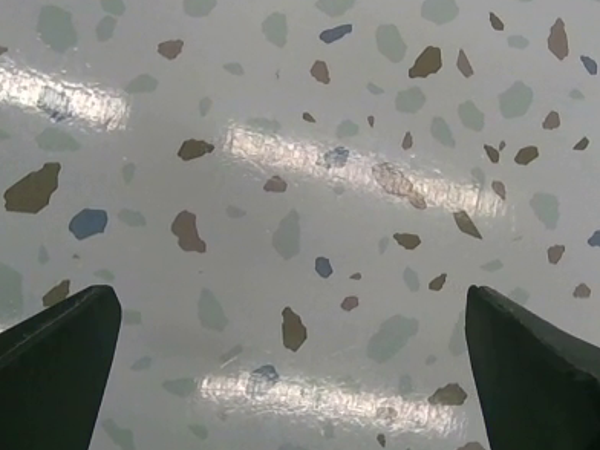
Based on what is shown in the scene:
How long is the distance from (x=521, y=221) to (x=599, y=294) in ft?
0.19

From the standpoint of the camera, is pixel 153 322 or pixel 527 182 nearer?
pixel 153 322

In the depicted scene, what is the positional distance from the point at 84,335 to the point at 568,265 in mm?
244

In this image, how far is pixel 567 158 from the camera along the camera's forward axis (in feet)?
0.96

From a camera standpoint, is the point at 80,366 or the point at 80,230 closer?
the point at 80,366

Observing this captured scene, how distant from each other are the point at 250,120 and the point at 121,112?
0.178 ft

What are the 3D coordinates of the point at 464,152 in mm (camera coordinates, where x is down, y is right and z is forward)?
(-35, 79, 282)

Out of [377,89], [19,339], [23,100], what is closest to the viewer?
[19,339]

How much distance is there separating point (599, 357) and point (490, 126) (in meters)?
0.21

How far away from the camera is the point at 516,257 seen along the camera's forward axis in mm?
288

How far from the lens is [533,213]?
29.0cm

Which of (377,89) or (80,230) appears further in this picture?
(377,89)

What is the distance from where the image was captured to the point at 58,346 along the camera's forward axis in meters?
0.12

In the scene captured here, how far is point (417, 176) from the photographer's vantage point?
0.28m

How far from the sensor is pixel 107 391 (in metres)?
0.25

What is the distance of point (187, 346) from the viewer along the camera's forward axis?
10.14 inches

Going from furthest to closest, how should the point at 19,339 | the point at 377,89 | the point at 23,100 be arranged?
the point at 377,89, the point at 23,100, the point at 19,339

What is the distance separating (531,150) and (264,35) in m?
0.14

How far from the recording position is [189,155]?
257mm

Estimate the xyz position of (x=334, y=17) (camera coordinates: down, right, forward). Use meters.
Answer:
(-0.095, 0.016, 0.270)

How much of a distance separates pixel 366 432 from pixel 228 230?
0.11 m

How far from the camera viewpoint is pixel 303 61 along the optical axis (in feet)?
0.88

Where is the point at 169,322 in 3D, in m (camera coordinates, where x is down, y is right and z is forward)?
(0.041, -0.055, 0.256)
